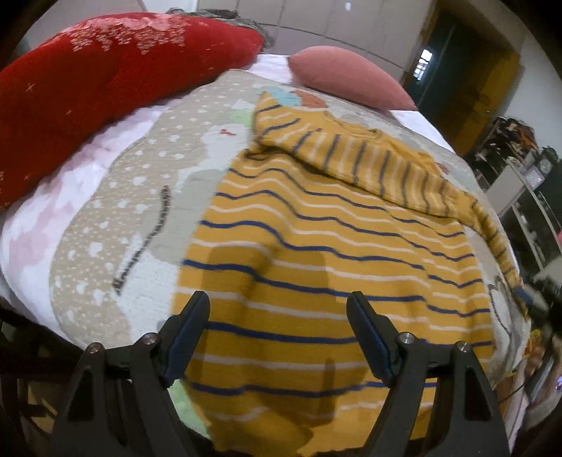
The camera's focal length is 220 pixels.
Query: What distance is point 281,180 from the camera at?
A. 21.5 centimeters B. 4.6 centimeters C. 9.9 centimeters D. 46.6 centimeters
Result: A. 21.5 centimeters
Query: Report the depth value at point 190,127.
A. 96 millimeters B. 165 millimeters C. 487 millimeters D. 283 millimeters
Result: D. 283 millimeters
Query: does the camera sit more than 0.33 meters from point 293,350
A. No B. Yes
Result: A. No
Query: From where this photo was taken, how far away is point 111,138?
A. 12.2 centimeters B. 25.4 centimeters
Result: B. 25.4 centimeters
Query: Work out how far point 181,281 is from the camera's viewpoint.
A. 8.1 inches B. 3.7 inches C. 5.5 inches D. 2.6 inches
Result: C. 5.5 inches
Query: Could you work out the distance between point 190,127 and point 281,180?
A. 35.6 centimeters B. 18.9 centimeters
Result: B. 18.9 centimeters
